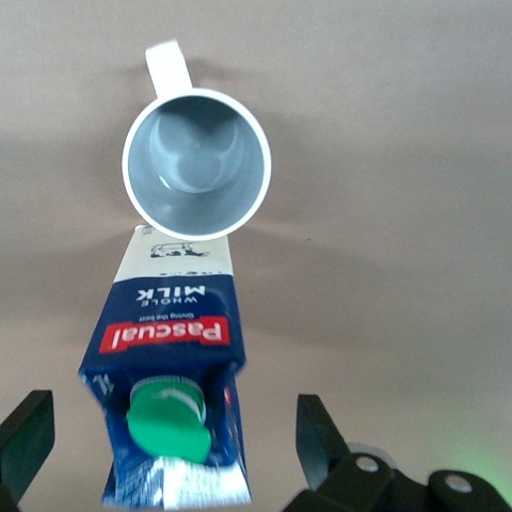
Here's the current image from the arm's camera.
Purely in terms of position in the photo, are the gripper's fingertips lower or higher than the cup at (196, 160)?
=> In the photo, the gripper's fingertips appear lower than the cup at (196, 160).
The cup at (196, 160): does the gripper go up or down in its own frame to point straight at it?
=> For pointing at the cup at (196, 160), the required vertical shift in the gripper's frame is up.
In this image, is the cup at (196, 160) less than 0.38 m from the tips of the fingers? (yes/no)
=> yes
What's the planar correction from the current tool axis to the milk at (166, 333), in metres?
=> The gripper should go 0.004 m left and 0.032 m up.
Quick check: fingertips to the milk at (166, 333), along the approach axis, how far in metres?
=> Looks like 0.006 m.
